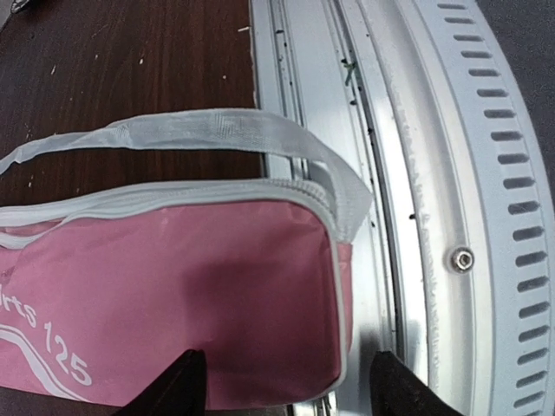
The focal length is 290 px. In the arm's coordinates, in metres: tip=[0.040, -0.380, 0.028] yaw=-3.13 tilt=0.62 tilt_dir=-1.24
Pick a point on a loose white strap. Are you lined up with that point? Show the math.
Loose white strap: pixel (173, 130)
Spot straight below the gripper: (290, 364)
Offset right in the image ≈ -0.062 m
Offset up in the image ≈ 0.100 m
Image right, in the arm's axes = (cos(yaw), sin(yaw)) = (cos(-3.13), sin(-3.13)) = (-1.000, -0.012)
Image up, in the arm's axes = (-sin(yaw), cos(yaw)) = (0.012, -1.000)
Move = offset right × image right + offset up × image up = -0.062 × (-1.000, -0.012) + 0.100 × (0.012, -1.000) = (0.063, -0.099) m
New position = tip + move = (0.040, -0.380) + (0.063, -0.099) = (0.103, -0.479) m
Length of the move = √(0.063² + (-0.099)²) = 0.117 m
Lined up (within 0.02 m)? 0.117 ≥ 0.02, so no
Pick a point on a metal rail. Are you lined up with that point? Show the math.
Metal rail: pixel (408, 173)
Spot straight below the gripper: (290, 364)
Offset right in the image ≈ 0.045 m
Offset up in the image ≈ 0.071 m
Image right, in the arm's axes = (cos(yaw), sin(yaw)) = (cos(-3.13), sin(-3.13)) = (-1.000, -0.012)
Image up, in the arm's axes = (-sin(yaw), cos(yaw)) = (0.012, -1.000)
Move = offset right × image right + offset up × image up = 0.045 × (-1.000, -0.012) + 0.071 × (0.012, -1.000) = (-0.044, -0.072) m
New position = tip + move = (0.040, -0.380) + (-0.044, -0.072) = (-0.004, -0.452) m
Length of the move = √((-0.044)² + (-0.072)²) = 0.084 m
Lined up (within 0.02 m)? 0.084 ≥ 0.02, so no
